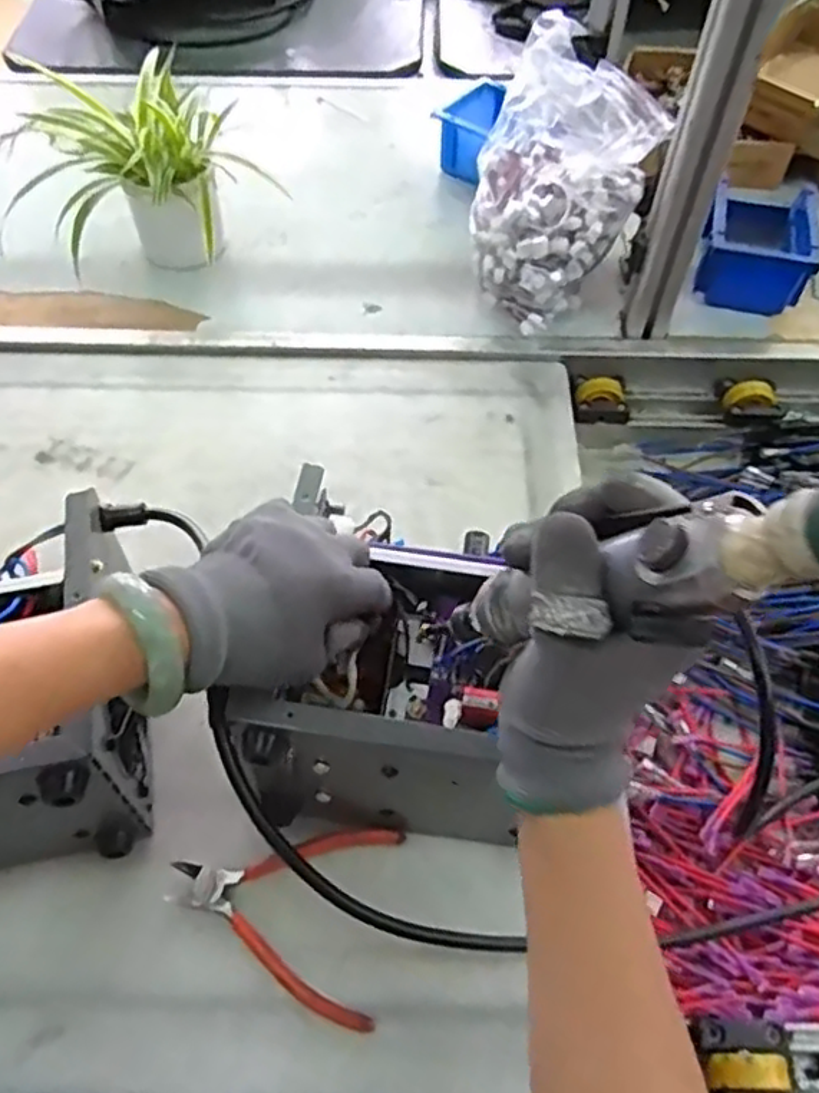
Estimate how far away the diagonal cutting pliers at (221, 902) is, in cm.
50.9
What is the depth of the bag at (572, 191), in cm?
77.2
